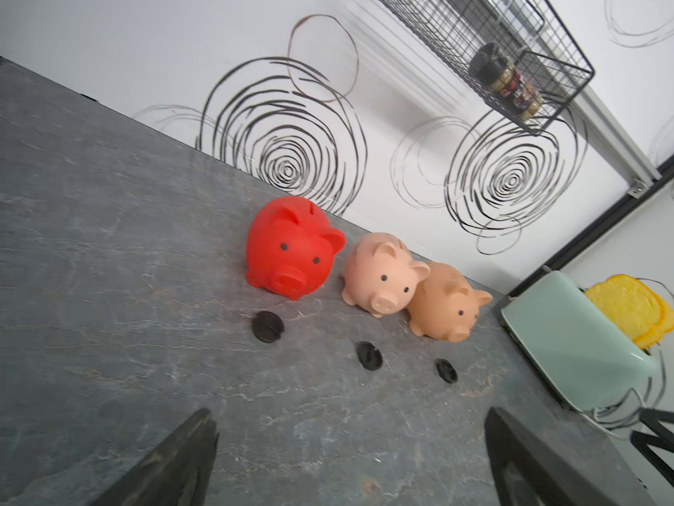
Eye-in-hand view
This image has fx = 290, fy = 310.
**Question:** What depth would a depth sensor at the camera report for the pink pig at (382, 271)?
(A) 80.9cm (B) 37.2cm (C) 175.9cm
**Answer:** B

**Question:** Is the pink pig at (382, 271) more than 20cm wide, edge to edge?
(A) Yes (B) No
**Answer:** B

**Question:** What's nearer the camera in this picture, the red piggy bank at (295, 242) or the peach-tan pig at (445, 304)?
(A) the peach-tan pig (B) the red piggy bank
**Answer:** B

